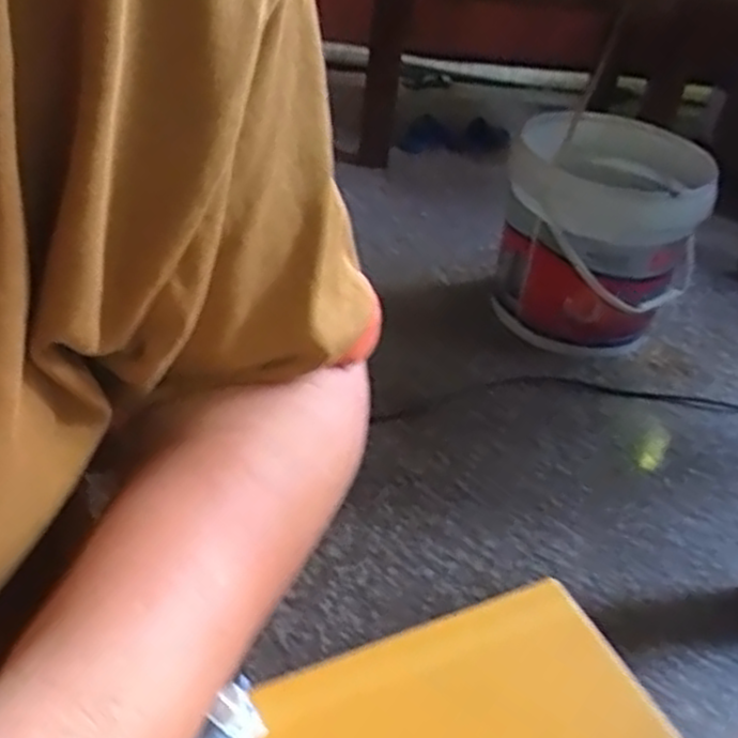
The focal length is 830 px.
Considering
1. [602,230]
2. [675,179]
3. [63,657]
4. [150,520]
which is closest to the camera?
[63,657]

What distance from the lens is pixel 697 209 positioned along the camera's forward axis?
1222 millimetres

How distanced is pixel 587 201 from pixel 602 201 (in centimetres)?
2.2

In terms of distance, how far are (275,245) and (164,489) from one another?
0.077 meters

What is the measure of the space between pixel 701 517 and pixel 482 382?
403 mm

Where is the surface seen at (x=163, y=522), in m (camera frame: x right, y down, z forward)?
(-0.054, 0.040, 0.215)

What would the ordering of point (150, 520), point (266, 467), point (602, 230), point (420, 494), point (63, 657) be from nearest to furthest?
point (63, 657) < point (150, 520) < point (266, 467) < point (420, 494) < point (602, 230)

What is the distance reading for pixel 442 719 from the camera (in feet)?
0.794

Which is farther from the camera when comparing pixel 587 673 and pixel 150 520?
pixel 587 673

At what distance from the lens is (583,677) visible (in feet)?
0.839

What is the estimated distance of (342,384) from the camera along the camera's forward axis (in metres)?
0.296

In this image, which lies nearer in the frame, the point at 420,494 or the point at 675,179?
the point at 420,494

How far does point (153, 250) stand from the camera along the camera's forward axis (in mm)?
199

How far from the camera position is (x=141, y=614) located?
7.37 inches

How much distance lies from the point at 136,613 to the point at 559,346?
4.073ft

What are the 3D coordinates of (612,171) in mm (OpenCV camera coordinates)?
(427, -346, 1451)

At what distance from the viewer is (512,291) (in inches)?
54.42

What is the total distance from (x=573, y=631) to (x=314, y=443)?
104 millimetres

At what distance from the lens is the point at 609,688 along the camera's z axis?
0.830 feet

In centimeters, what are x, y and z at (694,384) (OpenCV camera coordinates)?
(52.2, 2.5, 132.4)

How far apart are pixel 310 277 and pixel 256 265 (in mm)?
20

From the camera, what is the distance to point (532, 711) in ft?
0.808

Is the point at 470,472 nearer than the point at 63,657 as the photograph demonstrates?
No
